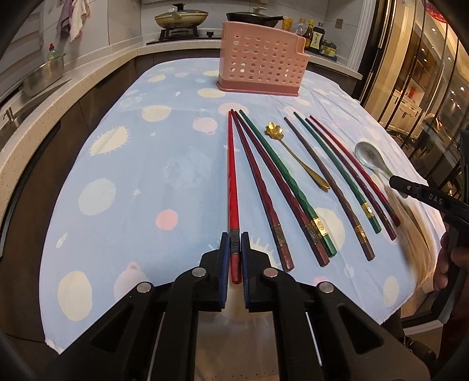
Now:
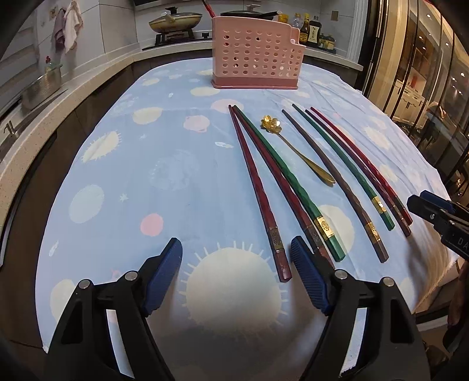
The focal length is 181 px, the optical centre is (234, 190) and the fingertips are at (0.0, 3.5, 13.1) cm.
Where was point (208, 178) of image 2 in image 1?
[218, 178]
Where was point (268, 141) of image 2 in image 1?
[271, 147]
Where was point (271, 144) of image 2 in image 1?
[274, 150]
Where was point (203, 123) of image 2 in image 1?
[211, 125]
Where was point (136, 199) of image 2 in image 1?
[148, 195]
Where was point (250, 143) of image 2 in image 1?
[255, 148]
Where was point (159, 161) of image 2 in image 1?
[171, 159]
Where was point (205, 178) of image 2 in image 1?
[215, 179]
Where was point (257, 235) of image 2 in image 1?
[263, 231]
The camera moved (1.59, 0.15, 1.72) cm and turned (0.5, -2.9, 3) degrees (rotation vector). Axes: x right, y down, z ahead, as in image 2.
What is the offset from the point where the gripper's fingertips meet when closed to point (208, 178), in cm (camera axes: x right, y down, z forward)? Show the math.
Match in image 1: (218, 178)
Lens distortion: small
Corrected for the turn = (218, 178) rotated by (-0.5, 2.9, -3) degrees = (227, 180)
Disparity in x = 227 − 208 = 19 px
Pixels from centre = 227 − 234 = -7 px
Depth = (focal length × move right − pixels from centre × move ahead) ÷ disparity = (181 × 1.59 − (-7) × 1.72) ÷ 19 = (287.79 − (-12.04)) ÷ 19 = 299.83 ÷ 19 = 15.8 cm
Right of the camera = (x − centre x) × depth ÷ focal length = (208 − 234) × 15.8 ÷ 181 = -2.3 cm
Down from the camera = (y − centre y) × depth ÷ focal length = (178 − 190) × 15.8 ÷ 181 = -1.0 cm
Offset = (right, down, depth) − fingertips = (-2.3, -1.0, 15.8) − (0.0, 3.5, 13.1) = (-2.3, -4.5, 2.7) cm
Is that point where the fingertips would close? no
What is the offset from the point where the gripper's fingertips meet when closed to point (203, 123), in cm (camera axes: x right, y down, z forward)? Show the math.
Match in image 1: (211, 125)
Lens distortion: small
Corrected for the turn = (211, 125) rotated by (-0.5, 2.9, -3) degrees = (217, 128)
Disparity in x = 217 − 203 = 14 px
Pixels from centre = 217 − 234 = -17 px
Depth = (focal length × move right − pixels from centre × move ahead) ÷ disparity = (181 × 1.59 − (-17) × 1.72) ÷ 14 = (287.79 − (-29.24)) ÷ 14 = 317.03 ÷ 14 = 22.6 cm
Right of the camera ≈ -4.2 cm
Down from the camera ≈ -8.9 cm
Offset = (right, down, depth) − fingertips = (-4.2, -8.9, 22.6) − (0.0, 3.5, 13.1) = (-4.2, -12.4, 9.5) cm
Is that point where the fingertips would close? no
